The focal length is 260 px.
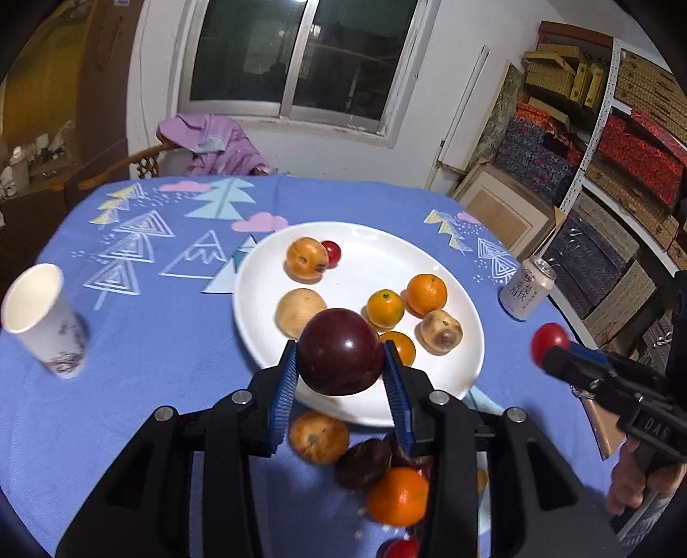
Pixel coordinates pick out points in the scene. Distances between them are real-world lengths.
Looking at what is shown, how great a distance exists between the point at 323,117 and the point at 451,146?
739 mm

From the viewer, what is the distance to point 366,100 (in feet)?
3.825

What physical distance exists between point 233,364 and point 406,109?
4.578ft

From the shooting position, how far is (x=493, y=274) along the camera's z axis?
1.394 ft

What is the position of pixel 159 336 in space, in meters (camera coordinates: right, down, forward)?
(-0.164, 0.049, 0.198)

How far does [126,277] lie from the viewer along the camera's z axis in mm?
230

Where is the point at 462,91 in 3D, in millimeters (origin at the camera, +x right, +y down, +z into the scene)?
(673, -1047, 1048)

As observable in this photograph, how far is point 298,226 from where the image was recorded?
12.26 inches

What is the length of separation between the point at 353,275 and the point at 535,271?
26.3cm

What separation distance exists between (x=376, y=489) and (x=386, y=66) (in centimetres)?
157.9

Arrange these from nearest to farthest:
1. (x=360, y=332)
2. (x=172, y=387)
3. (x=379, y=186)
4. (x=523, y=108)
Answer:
(x=360, y=332), (x=172, y=387), (x=379, y=186), (x=523, y=108)

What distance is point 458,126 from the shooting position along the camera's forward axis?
46.49 inches

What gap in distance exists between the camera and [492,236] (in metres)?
0.525

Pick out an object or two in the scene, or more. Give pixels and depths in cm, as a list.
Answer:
- white plate (468,309): 28.0 cm
- dark plum (339,352): 10.1 cm

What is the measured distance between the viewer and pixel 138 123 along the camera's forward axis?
0.799 metres

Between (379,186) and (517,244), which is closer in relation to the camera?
(379,186)

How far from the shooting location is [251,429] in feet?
0.212

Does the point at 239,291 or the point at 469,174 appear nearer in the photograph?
the point at 239,291
